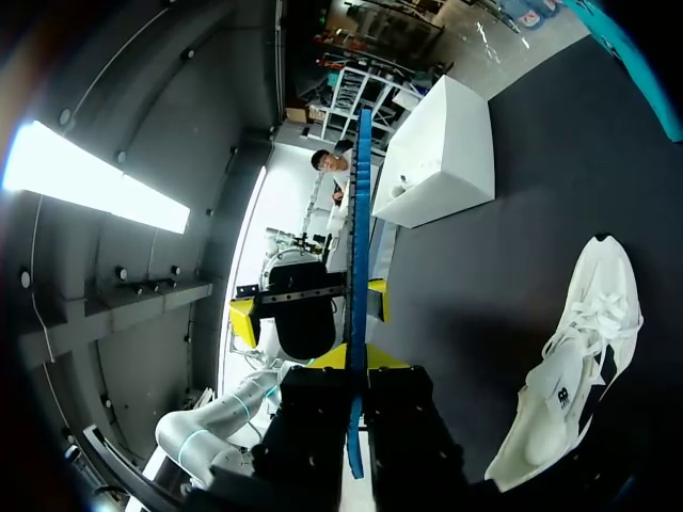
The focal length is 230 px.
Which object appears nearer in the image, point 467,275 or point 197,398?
point 467,275

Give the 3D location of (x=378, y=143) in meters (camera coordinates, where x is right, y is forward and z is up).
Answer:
(0.486, 4.656, 2.754)

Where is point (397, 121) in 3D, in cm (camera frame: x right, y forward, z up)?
(78.9, 372.5, 277.7)

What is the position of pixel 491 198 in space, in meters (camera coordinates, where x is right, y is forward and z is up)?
(0.268, 0.378, 0.127)

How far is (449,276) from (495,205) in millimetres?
189

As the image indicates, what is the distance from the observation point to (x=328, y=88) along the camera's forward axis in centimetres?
277.1

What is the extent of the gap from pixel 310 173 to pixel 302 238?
358.1 cm

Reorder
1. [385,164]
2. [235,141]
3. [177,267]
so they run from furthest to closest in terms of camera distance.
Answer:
[235,141], [177,267], [385,164]

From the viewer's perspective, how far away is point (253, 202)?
171.35 inches

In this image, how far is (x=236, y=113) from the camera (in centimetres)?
346.1

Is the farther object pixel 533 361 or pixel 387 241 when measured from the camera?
pixel 387 241

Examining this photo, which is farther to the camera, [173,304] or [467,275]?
[173,304]

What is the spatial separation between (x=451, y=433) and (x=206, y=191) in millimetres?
4891

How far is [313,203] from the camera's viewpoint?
388.7 centimetres

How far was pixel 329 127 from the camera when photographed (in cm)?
430.1

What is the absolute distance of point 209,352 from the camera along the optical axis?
4.105 m

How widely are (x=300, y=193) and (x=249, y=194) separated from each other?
3.784 feet

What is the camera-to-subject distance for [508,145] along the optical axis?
33.9 centimetres

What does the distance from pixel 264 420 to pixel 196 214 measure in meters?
4.862

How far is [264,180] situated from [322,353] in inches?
199.77

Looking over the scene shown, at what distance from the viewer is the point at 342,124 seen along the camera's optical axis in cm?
413.7

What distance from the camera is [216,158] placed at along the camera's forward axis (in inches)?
137.66

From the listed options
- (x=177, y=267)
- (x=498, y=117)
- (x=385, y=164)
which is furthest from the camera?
(x=177, y=267)
